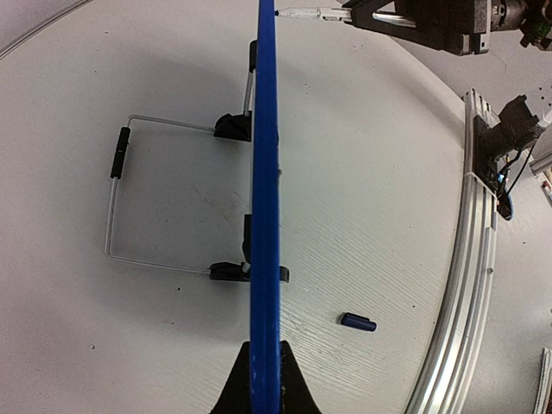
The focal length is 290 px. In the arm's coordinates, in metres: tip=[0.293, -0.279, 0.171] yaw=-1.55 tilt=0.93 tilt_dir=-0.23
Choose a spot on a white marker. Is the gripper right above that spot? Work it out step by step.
White marker: pixel (313, 13)
Where the gripper would land: (210, 337)
Offset right in the picture ~ 0.027 m
Offset up in the picture ~ 0.195 m
Picture right, in the arm's axes = (cos(yaw), sin(yaw)) = (cos(-1.55), sin(-1.55)) = (0.021, -1.000)
Picture up, in the arm's axes = (-sin(yaw), cos(yaw)) = (1.000, 0.021)
Move = offset right * picture right + offset up * picture up = 0.027 * (0.021, -1.000) + 0.195 * (1.000, 0.021) = (0.196, -0.023) m
Target = tip + move = (0.293, -0.279) + (0.196, -0.023) = (0.489, -0.302) m
Length of the move = sqrt(0.196**2 + (-0.023)**2) = 0.197 m
Lined up (within 0.02 m)? 0.197 >= 0.02, so no
